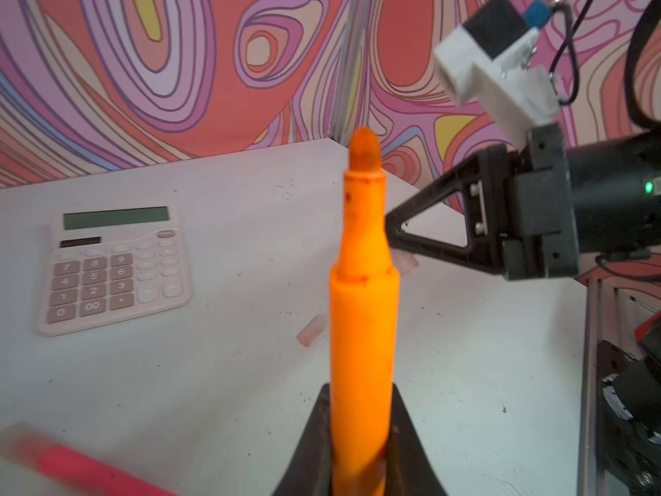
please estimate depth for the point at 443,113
62.7 centimetres

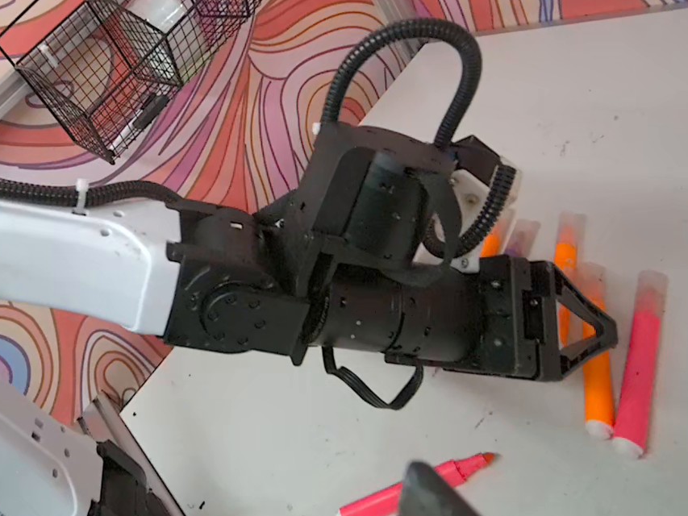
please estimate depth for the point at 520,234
56.8 centimetres

